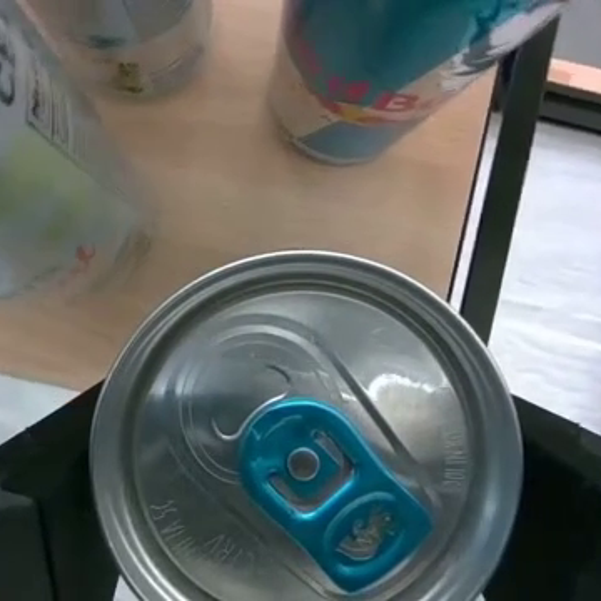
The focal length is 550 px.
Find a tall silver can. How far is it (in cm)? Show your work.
Position in the image: (306, 451)
Edge pixels: (94, 426), (516, 426)
Span in the image = 516 - 94 = 422 px
True span ≈ 5.7 cm
Distance from the camera = focal length · true span / span in the image = 550 · 5.7 / 422 = 7.4 cm
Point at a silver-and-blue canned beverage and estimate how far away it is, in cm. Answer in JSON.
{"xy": [139, 39], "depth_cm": 15.0}
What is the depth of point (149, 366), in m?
0.074
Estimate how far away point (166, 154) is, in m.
0.202
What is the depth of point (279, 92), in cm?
17.2
